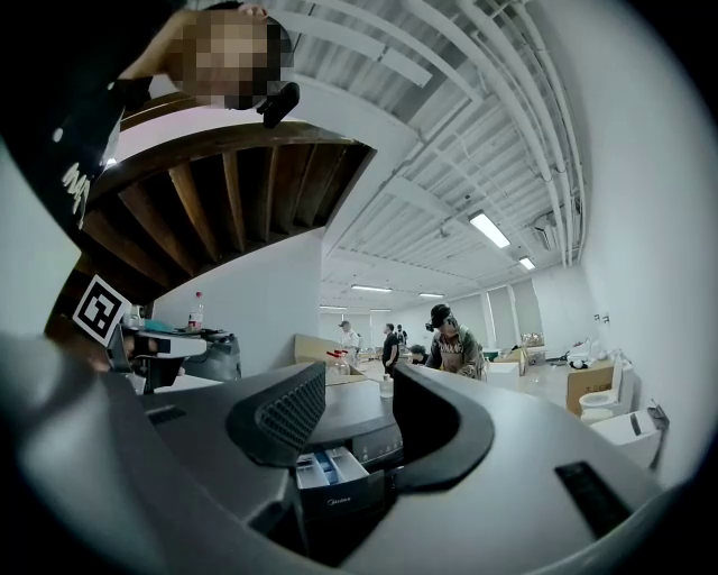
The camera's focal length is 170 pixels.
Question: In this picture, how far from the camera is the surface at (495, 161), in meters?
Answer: around 1.227 m

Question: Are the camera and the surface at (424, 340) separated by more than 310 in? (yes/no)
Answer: no

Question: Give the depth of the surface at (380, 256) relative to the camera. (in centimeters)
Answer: around 338.1 cm

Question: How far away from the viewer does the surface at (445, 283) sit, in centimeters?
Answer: around 484.9 cm

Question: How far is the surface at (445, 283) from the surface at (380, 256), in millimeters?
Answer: around 2680 mm

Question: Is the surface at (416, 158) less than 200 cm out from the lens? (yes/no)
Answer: yes

